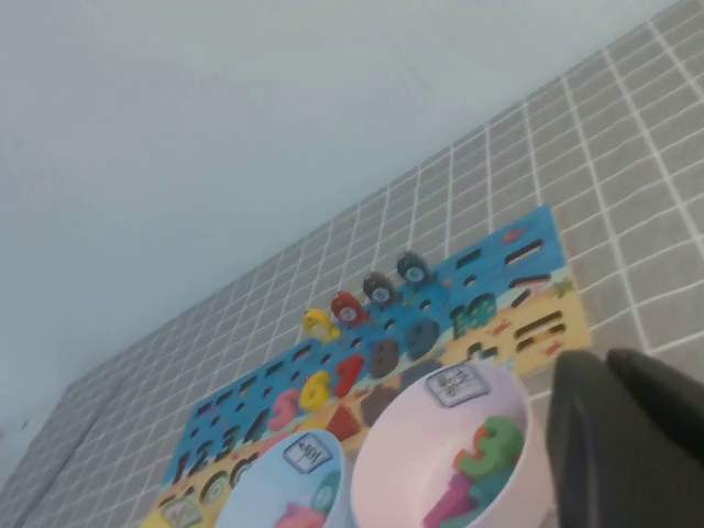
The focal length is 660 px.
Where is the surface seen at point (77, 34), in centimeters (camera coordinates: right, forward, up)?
(-30.6, 77.3, 27.4)

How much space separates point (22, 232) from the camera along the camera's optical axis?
38.03 inches

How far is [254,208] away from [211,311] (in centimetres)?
17.5

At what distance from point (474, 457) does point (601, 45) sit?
19.86 inches

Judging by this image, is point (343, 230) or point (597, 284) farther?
point (343, 230)

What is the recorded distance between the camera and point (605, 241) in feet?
1.51

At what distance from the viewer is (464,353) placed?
0.47 m

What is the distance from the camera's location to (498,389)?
388mm

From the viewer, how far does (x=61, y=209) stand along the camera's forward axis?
0.93 m

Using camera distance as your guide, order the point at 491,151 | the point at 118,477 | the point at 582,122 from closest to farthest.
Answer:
1. the point at 582,122
2. the point at 491,151
3. the point at 118,477

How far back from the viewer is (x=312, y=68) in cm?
75.7

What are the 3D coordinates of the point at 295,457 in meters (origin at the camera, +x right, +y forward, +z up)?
(-0.035, 0.481, -0.134)

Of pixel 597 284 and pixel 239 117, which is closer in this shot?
pixel 597 284

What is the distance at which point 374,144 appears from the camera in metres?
0.81

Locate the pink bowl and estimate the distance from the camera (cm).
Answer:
(378,468), 40.2 cm

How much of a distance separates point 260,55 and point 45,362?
2.252 feet

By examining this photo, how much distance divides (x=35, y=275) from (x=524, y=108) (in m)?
0.75

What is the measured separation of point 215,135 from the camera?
2.719 ft
